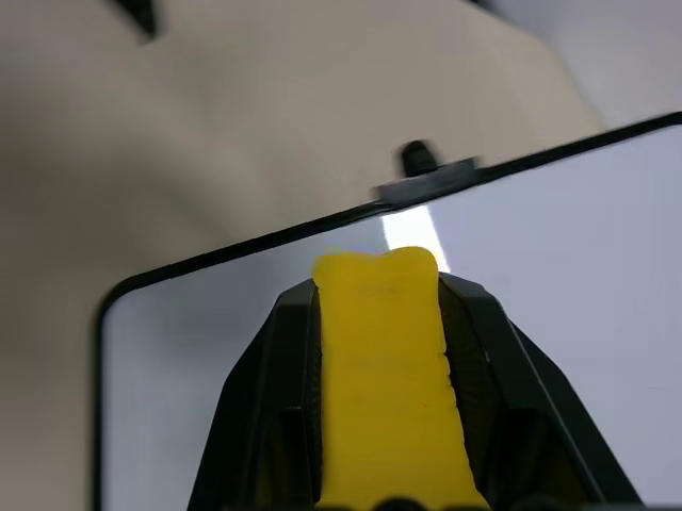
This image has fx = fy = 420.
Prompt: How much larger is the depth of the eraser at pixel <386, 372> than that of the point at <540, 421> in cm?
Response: 2.0cm.

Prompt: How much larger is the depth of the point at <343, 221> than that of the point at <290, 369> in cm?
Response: 5.8cm.

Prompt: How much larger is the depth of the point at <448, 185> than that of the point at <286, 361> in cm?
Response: 5.1cm.

